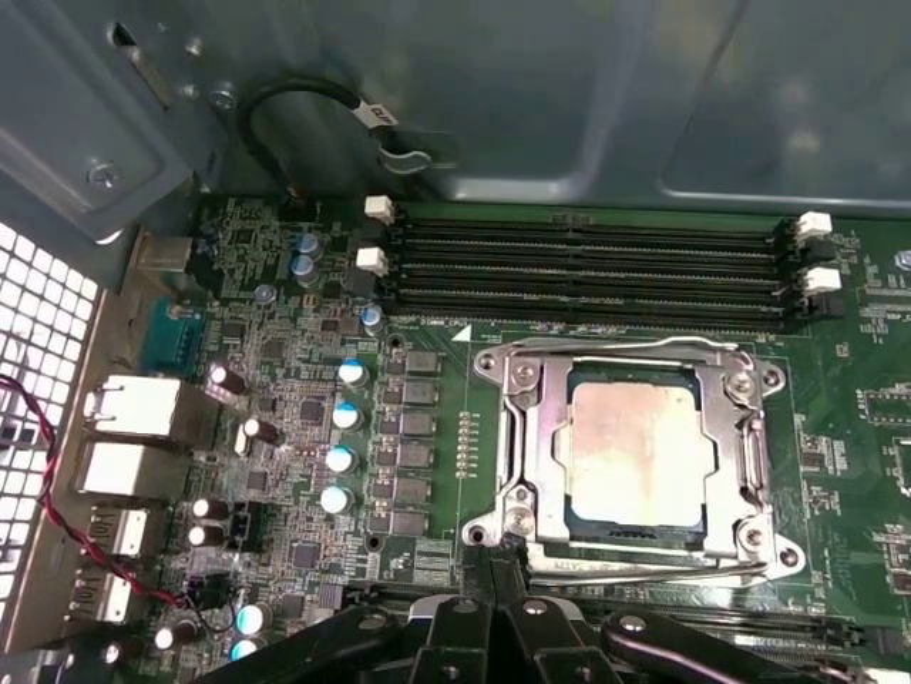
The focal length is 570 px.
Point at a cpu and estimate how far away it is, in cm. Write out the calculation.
Location: (634, 453)
Endpoints: (557, 449), (715, 458)
Size in the image = √((715 - 557)² + (458 - 449)²) = 158 px
Physical size ≈ 4.9 cm
Distance from the camera = focal length · physical size / size in the image = 570 · 4.9 / 158 = 17.7 cm
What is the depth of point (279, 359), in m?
0.200
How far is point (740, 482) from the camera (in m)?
0.174
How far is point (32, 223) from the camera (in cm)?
14.3
